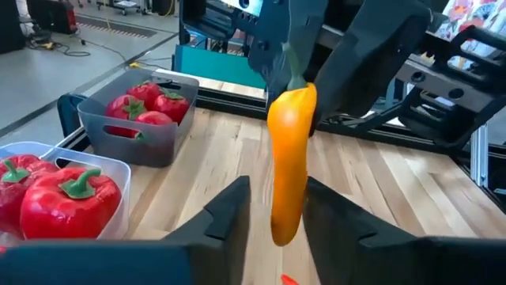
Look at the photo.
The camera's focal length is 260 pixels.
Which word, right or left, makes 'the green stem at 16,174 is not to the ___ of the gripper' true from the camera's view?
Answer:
right
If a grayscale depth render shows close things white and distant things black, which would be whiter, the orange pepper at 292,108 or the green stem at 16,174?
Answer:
the orange pepper
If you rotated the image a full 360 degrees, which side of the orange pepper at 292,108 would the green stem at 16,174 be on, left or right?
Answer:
left
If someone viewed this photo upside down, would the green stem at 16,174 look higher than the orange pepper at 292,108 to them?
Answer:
yes
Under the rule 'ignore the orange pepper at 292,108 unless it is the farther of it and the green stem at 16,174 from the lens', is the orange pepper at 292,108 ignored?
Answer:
yes
